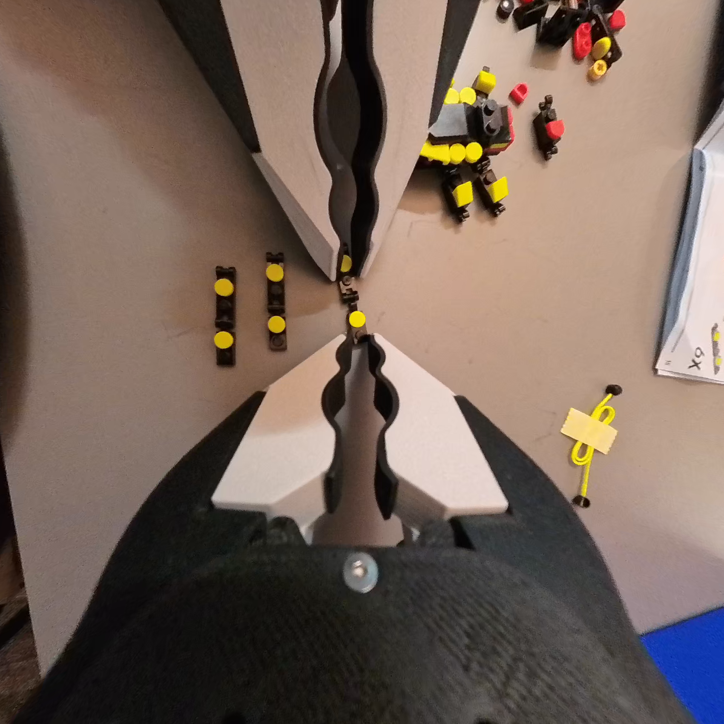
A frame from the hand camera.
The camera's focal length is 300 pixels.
Operator: What's the camera's distance to the spot at pixel (417, 387) in mm? Leave out the unit.
Robot: 97
Operator: Is the spot at pixel (406, 170) or the spot at pixel (329, 97) the nearer one?
Robot: spot at pixel (406, 170)
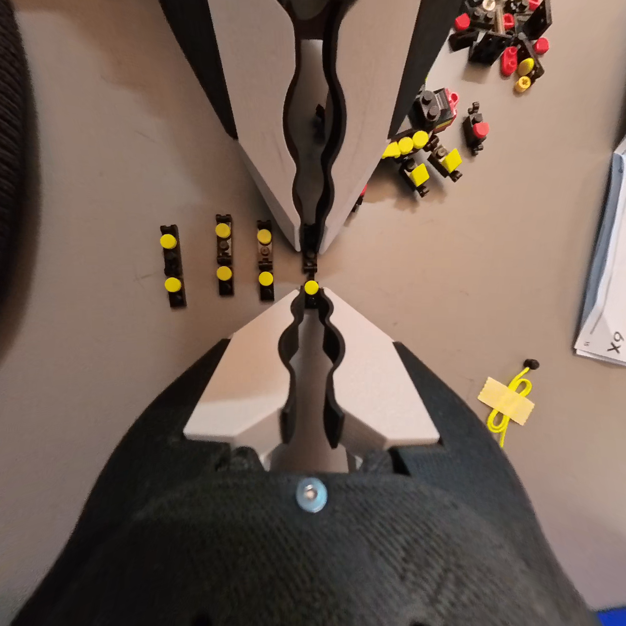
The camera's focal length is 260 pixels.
Operator: What's the camera's distance to the spot at pixel (499, 125) in mm? Leave out the unit.
Robot: 168
Operator: Is the spot at pixel (603, 465) or the spot at pixel (368, 48) the nearer one?
Robot: spot at pixel (368, 48)
